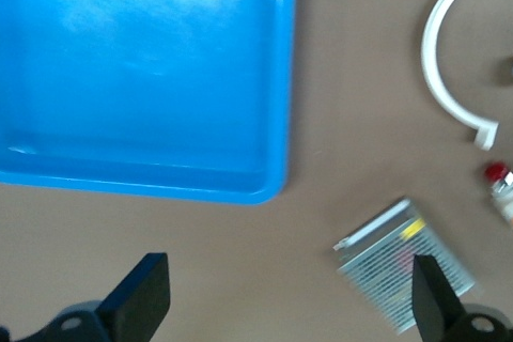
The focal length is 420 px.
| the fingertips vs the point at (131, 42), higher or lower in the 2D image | Lower |
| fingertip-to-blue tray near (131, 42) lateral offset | Left: 0.18m |
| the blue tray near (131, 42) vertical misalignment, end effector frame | Up: 0.12m |
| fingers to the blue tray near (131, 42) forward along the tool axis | 0.26m |
